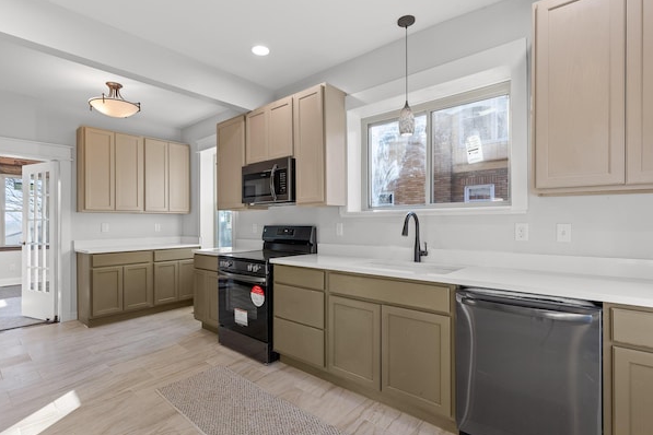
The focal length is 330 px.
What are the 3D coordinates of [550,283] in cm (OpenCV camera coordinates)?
(112, 33, 167)

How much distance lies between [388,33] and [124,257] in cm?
379

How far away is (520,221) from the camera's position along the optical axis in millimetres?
2177

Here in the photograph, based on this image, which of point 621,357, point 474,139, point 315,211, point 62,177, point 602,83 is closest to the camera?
point 621,357

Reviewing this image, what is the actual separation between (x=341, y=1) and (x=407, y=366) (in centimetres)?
245

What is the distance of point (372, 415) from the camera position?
2.10 meters

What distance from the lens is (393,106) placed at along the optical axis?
285cm

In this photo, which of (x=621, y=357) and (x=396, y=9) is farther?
(x=396, y=9)

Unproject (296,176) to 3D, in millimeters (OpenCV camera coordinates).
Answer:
(-272, -373, 3010)

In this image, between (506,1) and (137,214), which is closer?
(506,1)

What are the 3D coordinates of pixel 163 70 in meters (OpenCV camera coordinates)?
(-1.40, -1.26, 2.81)

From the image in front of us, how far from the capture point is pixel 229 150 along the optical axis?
12.1ft

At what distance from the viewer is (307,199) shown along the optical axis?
9.63 feet

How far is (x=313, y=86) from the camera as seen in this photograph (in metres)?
3.08

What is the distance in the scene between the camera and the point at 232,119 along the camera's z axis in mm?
3641

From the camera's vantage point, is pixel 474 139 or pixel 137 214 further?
pixel 137 214

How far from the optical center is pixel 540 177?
1827 millimetres

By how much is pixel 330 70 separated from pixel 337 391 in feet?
9.25

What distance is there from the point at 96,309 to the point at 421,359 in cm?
371

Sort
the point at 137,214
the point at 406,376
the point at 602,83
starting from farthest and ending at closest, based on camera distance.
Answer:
the point at 137,214, the point at 406,376, the point at 602,83

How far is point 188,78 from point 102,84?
125 centimetres

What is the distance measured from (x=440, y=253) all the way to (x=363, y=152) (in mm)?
1195

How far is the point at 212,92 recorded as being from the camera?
125 inches
